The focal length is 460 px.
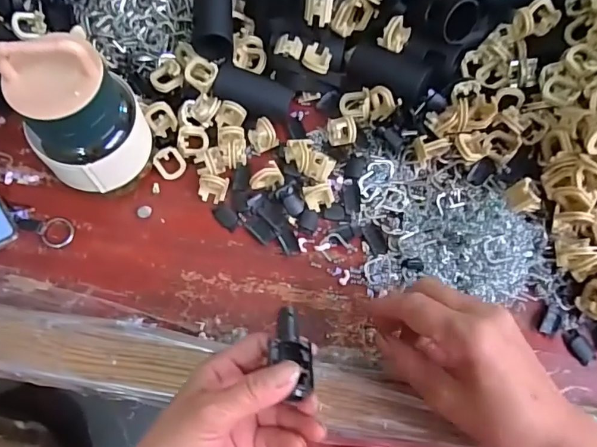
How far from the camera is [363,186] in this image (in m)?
0.371

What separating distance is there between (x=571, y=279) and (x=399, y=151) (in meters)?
0.155

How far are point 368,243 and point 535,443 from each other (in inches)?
6.65

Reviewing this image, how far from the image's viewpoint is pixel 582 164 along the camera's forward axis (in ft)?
1.111

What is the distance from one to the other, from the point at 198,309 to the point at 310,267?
0.090 m

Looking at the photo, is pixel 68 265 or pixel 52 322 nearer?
pixel 52 322

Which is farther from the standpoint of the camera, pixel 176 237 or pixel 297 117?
pixel 297 117

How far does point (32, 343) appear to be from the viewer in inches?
11.94

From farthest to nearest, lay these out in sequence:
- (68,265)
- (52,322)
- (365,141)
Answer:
1. (365,141)
2. (68,265)
3. (52,322)

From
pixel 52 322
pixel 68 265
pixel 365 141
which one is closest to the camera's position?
pixel 52 322

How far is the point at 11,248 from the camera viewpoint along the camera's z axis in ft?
1.099

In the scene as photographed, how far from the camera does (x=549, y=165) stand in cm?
35.3

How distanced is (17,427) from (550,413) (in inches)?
32.80

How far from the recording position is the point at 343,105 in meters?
0.395

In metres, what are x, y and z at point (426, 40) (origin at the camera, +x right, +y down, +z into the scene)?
(0.099, -0.143, 0.383)

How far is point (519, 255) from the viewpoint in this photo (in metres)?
0.345

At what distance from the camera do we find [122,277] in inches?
13.38

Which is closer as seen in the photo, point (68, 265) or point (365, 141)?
point (68, 265)

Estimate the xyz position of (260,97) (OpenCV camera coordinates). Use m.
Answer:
(-0.031, -0.099, 0.369)

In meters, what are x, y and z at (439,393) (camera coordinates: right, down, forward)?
(0.077, 0.095, 0.258)

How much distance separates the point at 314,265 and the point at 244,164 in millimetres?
100

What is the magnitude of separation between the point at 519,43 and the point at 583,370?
255mm

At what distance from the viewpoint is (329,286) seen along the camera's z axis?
34.9 cm
